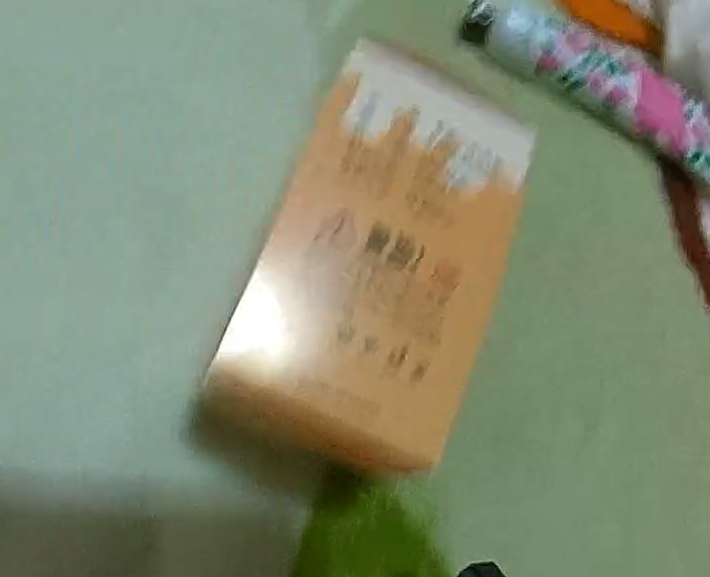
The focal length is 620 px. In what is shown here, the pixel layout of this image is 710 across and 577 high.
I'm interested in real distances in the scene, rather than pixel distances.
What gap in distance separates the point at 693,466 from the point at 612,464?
3.7 centimetres

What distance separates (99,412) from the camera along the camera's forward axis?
13.0 centimetres

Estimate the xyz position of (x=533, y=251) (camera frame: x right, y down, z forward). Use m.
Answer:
(0.053, -0.012, 0.178)

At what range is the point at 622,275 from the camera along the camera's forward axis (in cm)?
18.5

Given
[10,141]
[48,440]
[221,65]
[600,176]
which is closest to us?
[48,440]

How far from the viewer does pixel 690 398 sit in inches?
7.09

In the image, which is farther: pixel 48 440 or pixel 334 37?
pixel 334 37

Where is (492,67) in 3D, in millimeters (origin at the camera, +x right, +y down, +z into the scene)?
(49, -76, 198)

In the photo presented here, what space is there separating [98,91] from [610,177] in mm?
162

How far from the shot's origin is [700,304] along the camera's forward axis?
19.2 centimetres

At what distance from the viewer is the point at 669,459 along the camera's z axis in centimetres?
17.1

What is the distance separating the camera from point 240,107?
16.7 cm

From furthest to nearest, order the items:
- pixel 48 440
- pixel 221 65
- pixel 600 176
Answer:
pixel 600 176 > pixel 221 65 > pixel 48 440

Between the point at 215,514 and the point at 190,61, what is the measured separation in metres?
0.13

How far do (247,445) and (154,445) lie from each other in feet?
0.07

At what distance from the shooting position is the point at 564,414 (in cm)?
16.5

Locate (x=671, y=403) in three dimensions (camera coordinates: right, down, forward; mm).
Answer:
(103, 31, 177)

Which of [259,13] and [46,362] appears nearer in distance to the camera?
[46,362]

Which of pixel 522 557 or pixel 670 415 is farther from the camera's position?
pixel 670 415

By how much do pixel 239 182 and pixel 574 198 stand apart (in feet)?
0.34

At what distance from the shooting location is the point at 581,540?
6.10 inches

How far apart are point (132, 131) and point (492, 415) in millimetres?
121

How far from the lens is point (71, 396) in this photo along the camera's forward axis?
0.13m
